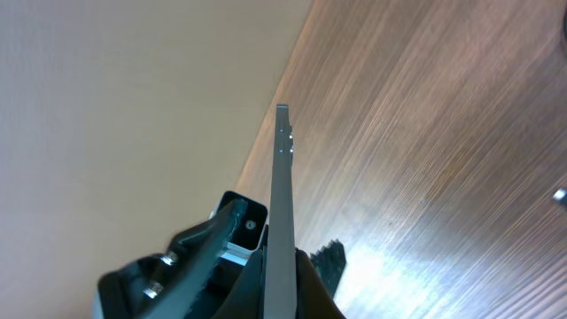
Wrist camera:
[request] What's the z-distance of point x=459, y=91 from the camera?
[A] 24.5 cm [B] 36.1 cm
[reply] [B]
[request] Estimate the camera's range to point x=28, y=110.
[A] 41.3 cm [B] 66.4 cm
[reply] [A]
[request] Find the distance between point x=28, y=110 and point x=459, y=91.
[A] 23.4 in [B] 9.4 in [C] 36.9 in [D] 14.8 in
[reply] [A]
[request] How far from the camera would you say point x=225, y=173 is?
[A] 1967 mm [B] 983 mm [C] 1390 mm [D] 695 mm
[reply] [D]
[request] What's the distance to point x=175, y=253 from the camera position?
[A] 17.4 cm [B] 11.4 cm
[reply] [A]
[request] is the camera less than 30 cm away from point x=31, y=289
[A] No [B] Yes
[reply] [A]
